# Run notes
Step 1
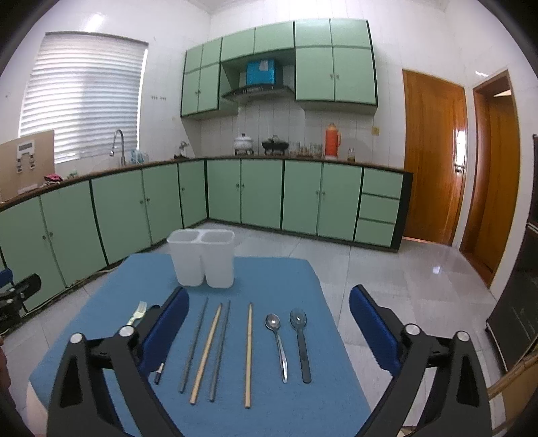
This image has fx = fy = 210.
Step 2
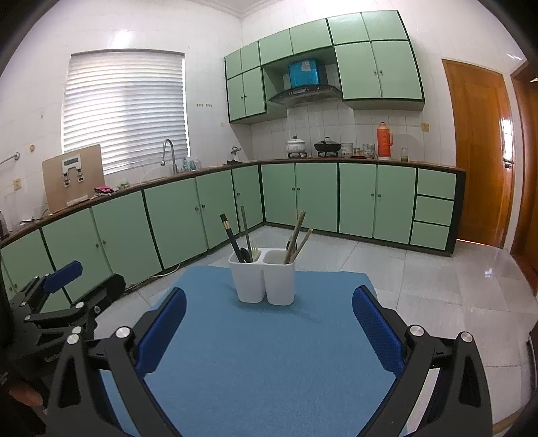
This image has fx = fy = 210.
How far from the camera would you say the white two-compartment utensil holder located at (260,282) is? 46.7 centimeters
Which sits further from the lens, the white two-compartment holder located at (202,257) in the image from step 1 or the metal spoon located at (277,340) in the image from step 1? the white two-compartment holder
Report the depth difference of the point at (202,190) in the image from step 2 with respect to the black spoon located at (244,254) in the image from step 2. 123.7 centimeters
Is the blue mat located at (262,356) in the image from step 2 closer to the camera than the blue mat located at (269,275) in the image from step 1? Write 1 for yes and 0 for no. 1
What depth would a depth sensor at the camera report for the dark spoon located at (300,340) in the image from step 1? 32.7 centimeters
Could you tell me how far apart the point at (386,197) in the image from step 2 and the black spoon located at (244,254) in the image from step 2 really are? 155.3 centimeters
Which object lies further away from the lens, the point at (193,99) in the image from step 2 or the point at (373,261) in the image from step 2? the point at (193,99) in the image from step 2
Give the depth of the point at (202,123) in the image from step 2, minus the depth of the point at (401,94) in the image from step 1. 58.9 centimeters
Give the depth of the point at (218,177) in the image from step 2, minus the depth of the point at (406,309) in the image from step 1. 85.6 centimeters
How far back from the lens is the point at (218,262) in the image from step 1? 43.7 centimeters
